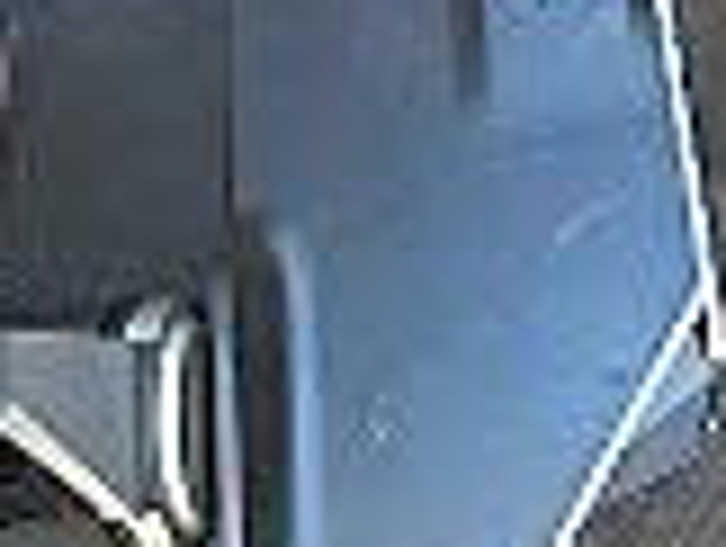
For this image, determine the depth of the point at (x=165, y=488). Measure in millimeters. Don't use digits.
Three hundred fifty-two millimetres.
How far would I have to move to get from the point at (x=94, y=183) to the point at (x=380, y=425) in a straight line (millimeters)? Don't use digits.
Two hundred forty-one millimetres.
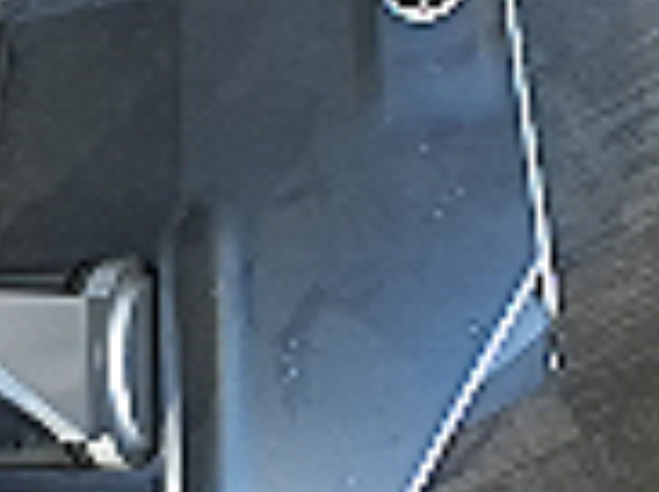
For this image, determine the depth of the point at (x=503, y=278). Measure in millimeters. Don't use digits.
Three hundred ninety-three millimetres.
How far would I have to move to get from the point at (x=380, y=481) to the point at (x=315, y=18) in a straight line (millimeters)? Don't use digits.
Three hundred seven millimetres.
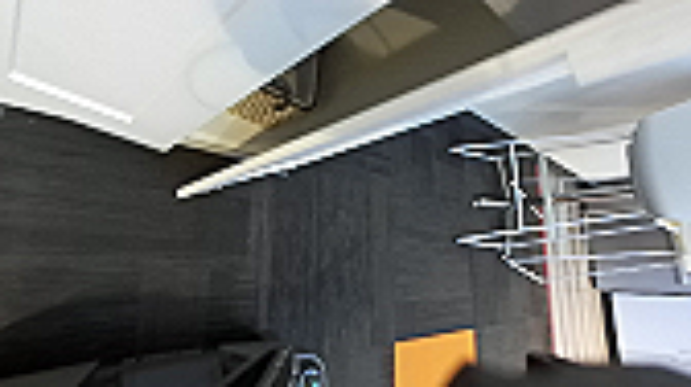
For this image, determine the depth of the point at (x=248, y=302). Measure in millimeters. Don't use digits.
One thousand fifty-four millimetres.
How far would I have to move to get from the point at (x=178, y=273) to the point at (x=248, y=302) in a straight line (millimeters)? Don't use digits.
Two hundred eighteen millimetres.
